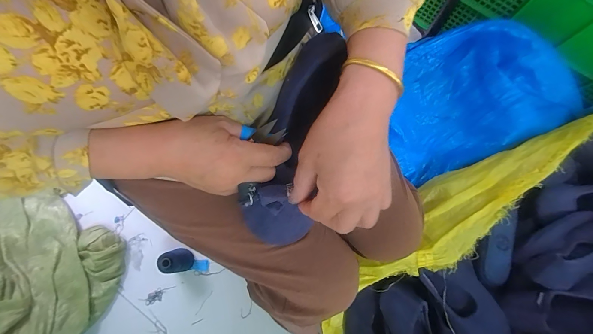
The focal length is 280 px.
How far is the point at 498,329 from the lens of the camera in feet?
1.733

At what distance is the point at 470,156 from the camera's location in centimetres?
68.4

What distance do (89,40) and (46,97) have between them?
0.046m

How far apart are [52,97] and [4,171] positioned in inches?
5.26

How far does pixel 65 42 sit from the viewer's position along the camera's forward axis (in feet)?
0.526

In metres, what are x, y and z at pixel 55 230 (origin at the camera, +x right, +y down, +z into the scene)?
(-0.659, 0.173, 0.761)

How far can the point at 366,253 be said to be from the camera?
1.276 feet

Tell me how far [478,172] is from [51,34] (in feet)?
2.184

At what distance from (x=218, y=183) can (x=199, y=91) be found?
3.85 inches

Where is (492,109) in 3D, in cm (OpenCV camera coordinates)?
(46.9, -13.7, 66.4)

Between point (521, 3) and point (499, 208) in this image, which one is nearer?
point (499, 208)

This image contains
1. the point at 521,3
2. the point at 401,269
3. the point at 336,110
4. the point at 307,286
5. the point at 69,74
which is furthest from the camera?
the point at 521,3

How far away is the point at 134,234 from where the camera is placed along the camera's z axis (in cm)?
79.7

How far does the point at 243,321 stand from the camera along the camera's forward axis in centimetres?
75.4

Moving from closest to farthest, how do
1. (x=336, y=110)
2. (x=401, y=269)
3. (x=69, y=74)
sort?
(x=69, y=74), (x=336, y=110), (x=401, y=269)

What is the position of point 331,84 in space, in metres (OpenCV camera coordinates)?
(0.043, -0.102, 0.345)

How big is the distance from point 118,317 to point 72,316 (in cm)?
10.9

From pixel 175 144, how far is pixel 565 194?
0.826 meters

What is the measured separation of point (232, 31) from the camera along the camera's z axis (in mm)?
197

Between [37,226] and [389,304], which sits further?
[37,226]

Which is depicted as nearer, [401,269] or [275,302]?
[275,302]

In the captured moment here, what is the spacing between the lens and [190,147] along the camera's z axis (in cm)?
26.2

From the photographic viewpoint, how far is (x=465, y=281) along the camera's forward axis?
1.852 ft
